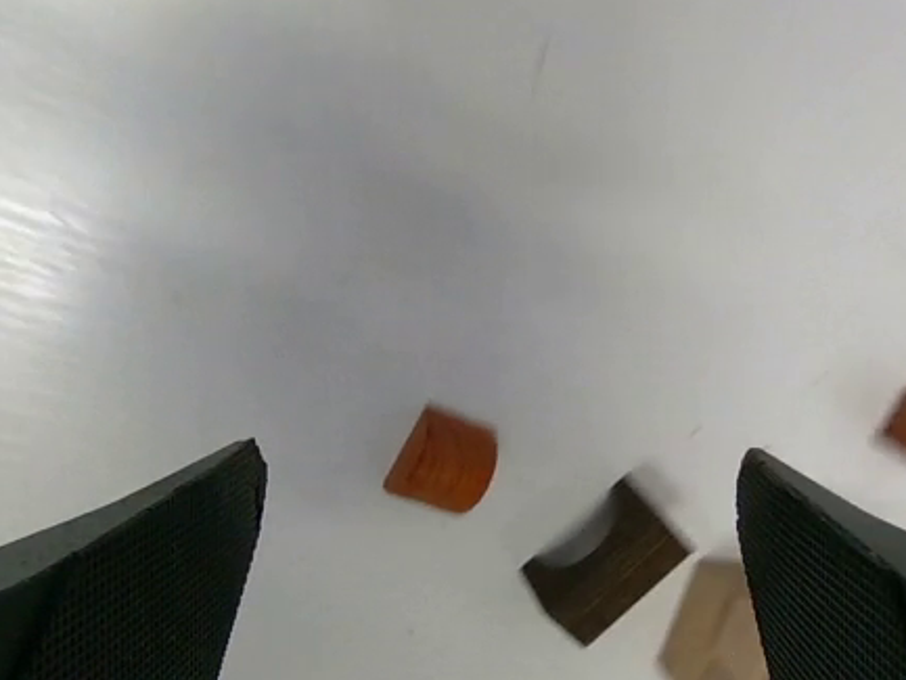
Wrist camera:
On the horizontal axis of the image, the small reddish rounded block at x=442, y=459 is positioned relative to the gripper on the left.
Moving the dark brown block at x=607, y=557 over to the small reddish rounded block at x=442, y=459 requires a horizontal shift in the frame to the left.
